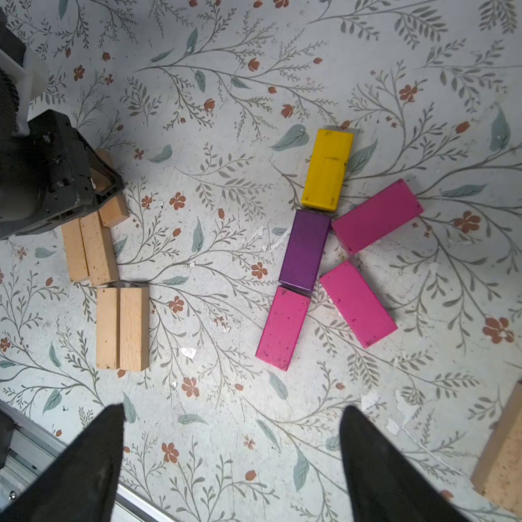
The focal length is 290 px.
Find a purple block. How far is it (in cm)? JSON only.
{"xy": [304, 251], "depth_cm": 24.3}
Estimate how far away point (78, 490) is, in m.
0.07
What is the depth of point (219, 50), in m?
0.29
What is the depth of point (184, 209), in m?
0.29
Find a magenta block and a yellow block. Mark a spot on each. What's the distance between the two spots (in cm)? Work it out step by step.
Magenta block: pixel (282, 329), depth ≈ 24.3 cm
Yellow block: pixel (328, 170), depth ≈ 24.0 cm
Difference in the image plane ≈ 12.7 cm
Depth difference = 24.3 − 24.0 = 0.3 cm
Total distance = √(difference in the image plane² + depth difference²) = √(12.7² + 0.3²) = 12.7 cm
